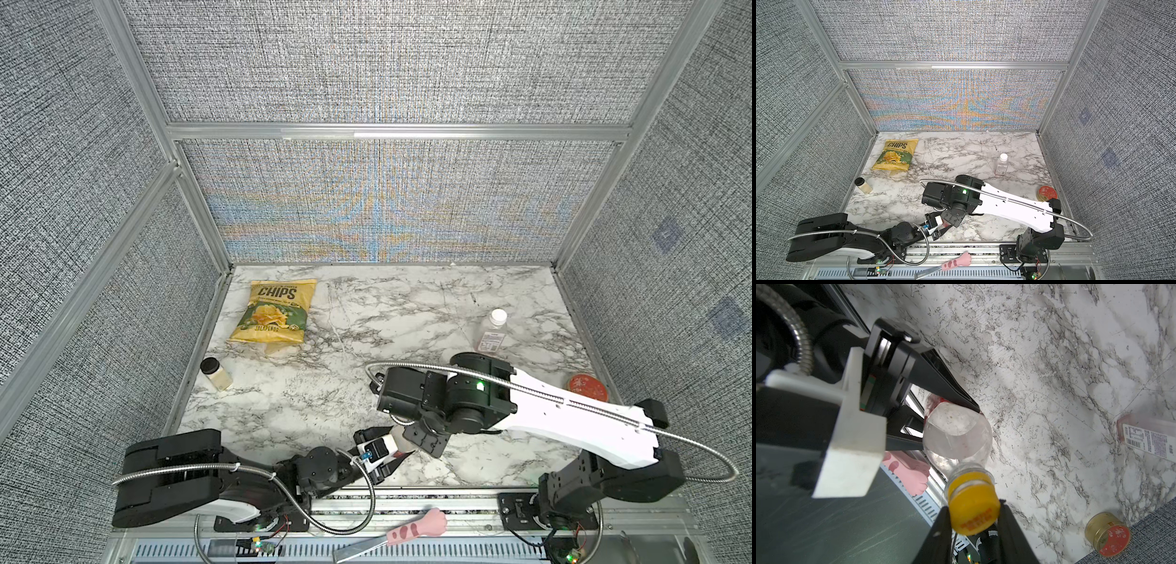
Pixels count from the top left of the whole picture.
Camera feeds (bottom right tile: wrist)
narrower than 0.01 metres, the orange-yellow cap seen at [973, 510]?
no
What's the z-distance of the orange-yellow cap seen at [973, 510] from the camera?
About 3 inches.
